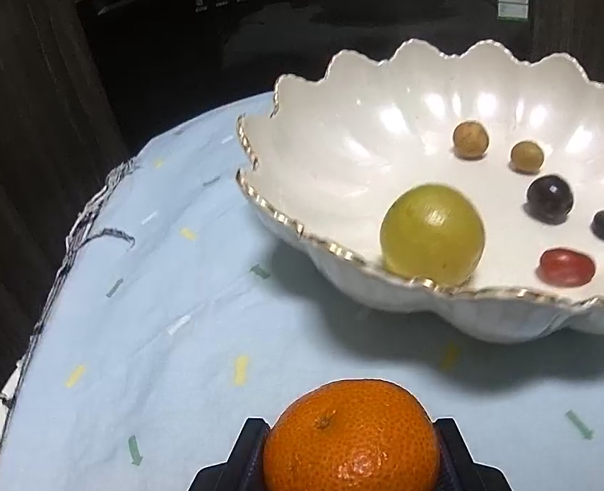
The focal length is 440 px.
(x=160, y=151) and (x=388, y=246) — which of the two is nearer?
(x=388, y=246)

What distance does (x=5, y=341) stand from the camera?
0.384m

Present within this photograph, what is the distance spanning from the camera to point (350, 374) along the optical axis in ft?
0.592

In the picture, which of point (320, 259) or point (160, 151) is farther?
point (160, 151)

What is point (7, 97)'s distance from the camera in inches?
16.08

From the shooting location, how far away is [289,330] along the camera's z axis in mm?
204

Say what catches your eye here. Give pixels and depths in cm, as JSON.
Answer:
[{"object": "mandarin", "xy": [352, 460], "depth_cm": 8.3}]

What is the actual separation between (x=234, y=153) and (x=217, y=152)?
0.017m

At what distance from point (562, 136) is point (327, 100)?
17.4 centimetres

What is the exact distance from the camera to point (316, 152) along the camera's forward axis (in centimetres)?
27.1

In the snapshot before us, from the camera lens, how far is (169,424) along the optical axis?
0.174 meters

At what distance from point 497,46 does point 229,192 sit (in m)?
0.240

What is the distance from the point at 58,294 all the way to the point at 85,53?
1.393ft

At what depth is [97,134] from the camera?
1.948 ft

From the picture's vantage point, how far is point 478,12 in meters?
0.463

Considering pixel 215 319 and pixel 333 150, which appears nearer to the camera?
pixel 215 319

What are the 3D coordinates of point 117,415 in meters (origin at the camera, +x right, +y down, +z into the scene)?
(-0.089, 0.076, 0.182)

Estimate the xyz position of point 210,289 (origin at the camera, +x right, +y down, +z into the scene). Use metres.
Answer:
(-0.050, 0.023, 0.235)
